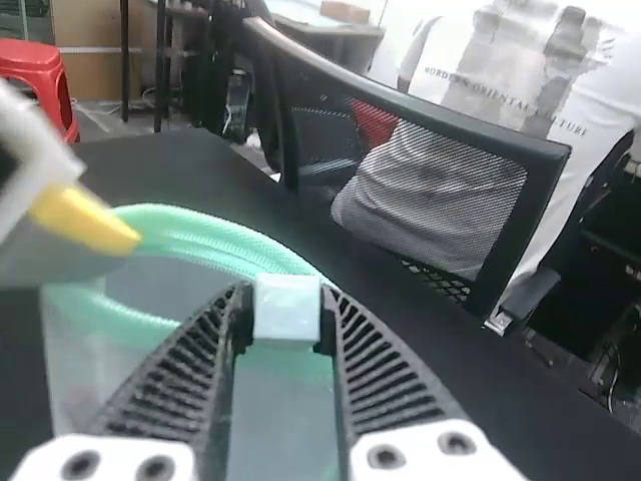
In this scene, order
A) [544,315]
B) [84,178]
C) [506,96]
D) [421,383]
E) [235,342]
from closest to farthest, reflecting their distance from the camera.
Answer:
[421,383] → [235,342] → [84,178] → [506,96] → [544,315]

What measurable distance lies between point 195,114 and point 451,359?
78.39 inches

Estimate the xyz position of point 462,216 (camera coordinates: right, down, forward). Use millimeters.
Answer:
(202, -24, 627)

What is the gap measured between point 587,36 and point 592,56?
0.094ft

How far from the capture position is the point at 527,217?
544 mm

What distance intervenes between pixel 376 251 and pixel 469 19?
0.440 meters

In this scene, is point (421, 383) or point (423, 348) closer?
point (421, 383)

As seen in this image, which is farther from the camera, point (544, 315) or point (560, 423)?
point (544, 315)

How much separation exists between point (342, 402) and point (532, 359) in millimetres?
385

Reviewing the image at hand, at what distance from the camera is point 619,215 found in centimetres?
122.4

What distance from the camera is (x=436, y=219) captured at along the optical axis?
2.137ft

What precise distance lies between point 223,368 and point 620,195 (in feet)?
4.532

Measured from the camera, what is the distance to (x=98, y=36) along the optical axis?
2.085m

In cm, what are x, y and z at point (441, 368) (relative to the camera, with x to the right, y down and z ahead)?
(10.6, 11.3, 38.6)

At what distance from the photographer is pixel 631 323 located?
1301 millimetres

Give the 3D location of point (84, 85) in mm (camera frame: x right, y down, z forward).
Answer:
(-1078, -696, 2139)

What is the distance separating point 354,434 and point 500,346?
380 mm

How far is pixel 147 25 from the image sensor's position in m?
2.117

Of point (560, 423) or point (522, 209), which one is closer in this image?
point (560, 423)

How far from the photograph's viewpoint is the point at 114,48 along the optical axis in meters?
2.157

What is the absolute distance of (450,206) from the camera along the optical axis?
63.1cm

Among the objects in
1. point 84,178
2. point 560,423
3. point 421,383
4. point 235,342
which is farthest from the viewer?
point 84,178

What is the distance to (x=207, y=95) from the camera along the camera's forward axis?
205.7 centimetres
